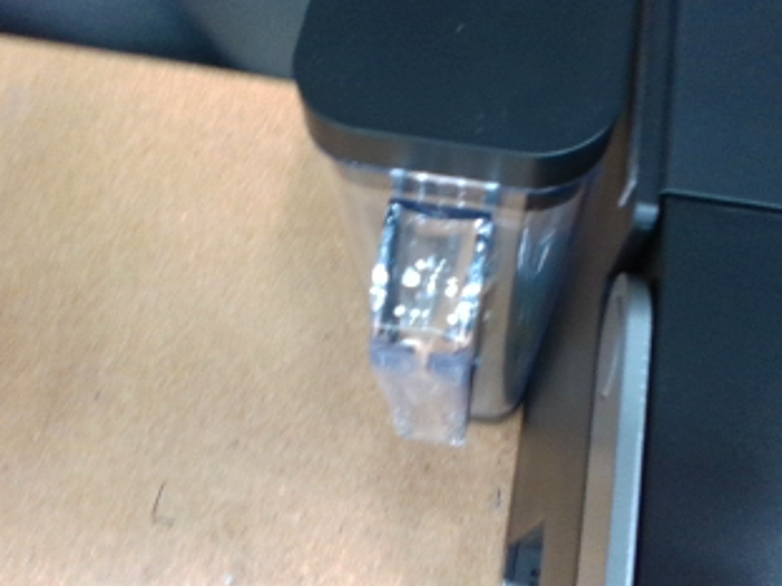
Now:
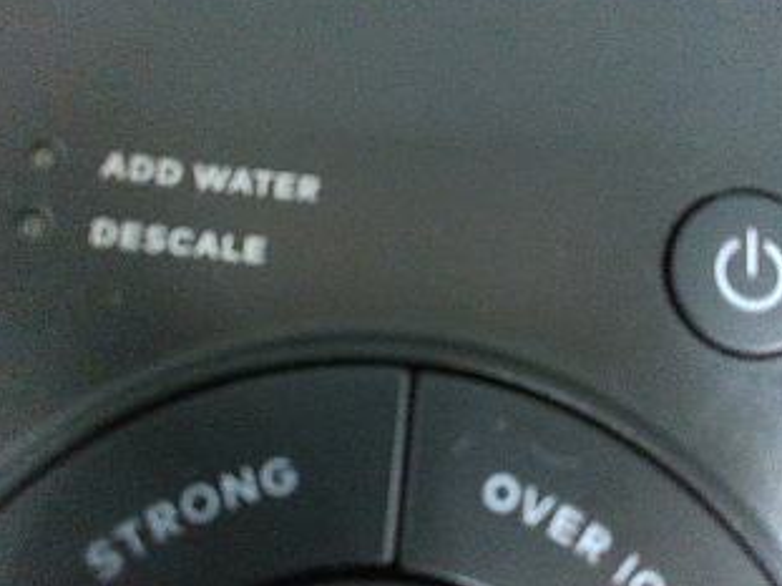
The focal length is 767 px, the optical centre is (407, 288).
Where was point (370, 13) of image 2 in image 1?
out of view
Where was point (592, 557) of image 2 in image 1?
out of view
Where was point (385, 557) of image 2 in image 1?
out of view
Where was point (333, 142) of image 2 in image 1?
out of view
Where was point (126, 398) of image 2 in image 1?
out of view
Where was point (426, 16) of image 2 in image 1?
out of view
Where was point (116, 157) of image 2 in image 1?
out of view
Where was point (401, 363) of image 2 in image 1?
out of view
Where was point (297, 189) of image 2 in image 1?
out of view
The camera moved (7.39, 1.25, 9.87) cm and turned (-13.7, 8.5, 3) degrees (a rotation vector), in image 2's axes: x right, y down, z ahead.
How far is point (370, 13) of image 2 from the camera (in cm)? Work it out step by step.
Match in image 1: out of view, so can't triangulate
Depth by eye ≈ 5.7 cm
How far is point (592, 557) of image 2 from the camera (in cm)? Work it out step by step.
Match in image 1: out of view, so can't triangulate
Depth by eye ≈ 5.1 cm
